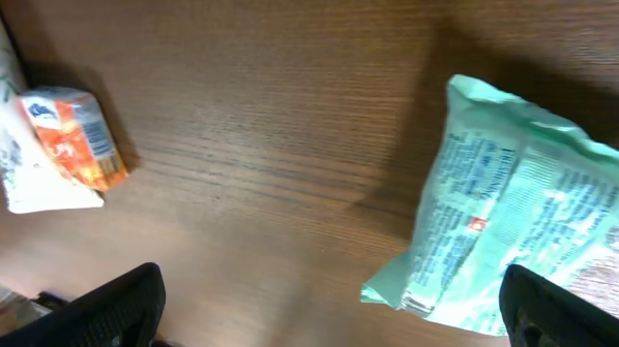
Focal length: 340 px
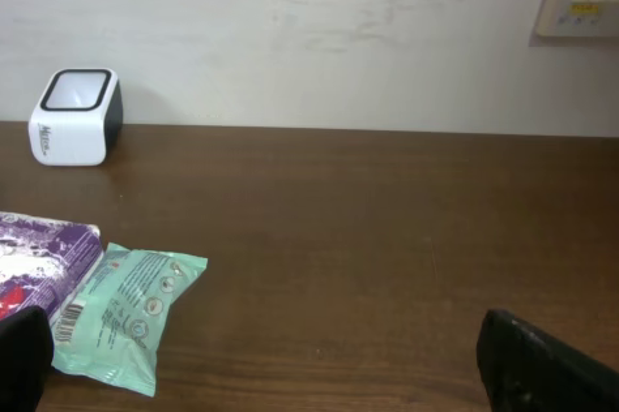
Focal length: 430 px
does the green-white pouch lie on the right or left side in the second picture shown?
Left

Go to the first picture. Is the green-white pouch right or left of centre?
Right

